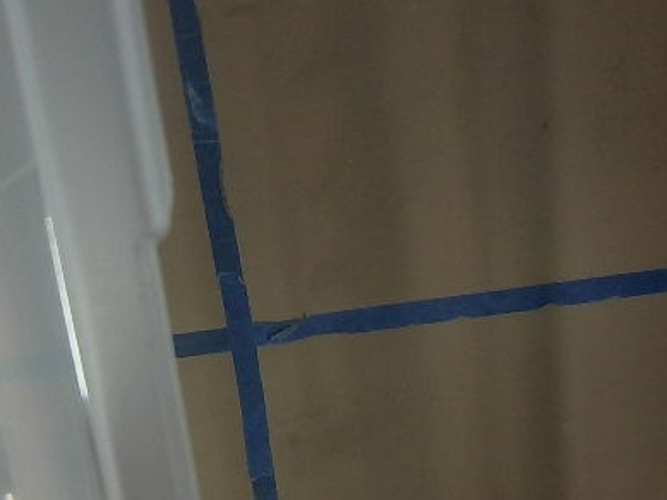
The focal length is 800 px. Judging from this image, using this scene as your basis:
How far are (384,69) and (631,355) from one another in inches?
5.97

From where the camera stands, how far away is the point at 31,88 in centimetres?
15.5

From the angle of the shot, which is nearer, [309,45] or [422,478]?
[309,45]

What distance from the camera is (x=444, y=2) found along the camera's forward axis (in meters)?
0.29

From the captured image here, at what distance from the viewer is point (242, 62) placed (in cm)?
29.1

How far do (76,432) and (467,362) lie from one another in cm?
16.0

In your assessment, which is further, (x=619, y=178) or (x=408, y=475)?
(x=408, y=475)

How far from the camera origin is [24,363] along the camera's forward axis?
308 millimetres

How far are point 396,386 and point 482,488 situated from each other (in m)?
0.06

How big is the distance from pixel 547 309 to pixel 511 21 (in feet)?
0.36

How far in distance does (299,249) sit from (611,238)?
0.12 m

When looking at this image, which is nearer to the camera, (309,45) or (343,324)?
(309,45)

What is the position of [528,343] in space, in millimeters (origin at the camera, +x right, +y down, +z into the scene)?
(78, 38, 320)

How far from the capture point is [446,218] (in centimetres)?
30.7

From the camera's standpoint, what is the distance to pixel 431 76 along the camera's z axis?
0.30 meters

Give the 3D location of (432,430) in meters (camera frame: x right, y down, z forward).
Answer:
(0.041, 0.075, 0.326)

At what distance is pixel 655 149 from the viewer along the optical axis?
30.6 cm

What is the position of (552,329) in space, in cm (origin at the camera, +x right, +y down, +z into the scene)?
(8.8, 3.2, 31.9)

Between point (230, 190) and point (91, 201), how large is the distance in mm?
150

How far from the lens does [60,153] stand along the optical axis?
0.500ft

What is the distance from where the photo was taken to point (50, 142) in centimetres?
15.2
